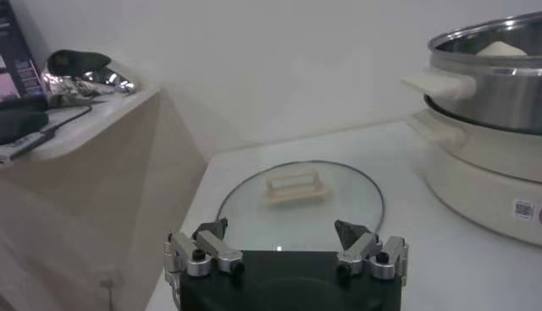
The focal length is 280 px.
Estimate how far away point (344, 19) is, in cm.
58.7
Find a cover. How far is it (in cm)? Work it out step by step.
Location: (296, 203)
Endpoints: (221, 204), (385, 206)
Apparent size = √((385 − 221)² + (206 − 204)²) = 164 px
True size ≈ 28.4 cm
Depth = focal length × true size / apparent size = 280 × 28.4 / 164 = 48.5 cm
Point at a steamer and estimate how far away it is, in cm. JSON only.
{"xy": [491, 77], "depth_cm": 27.5}
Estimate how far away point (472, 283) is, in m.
0.304
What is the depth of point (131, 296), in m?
1.007
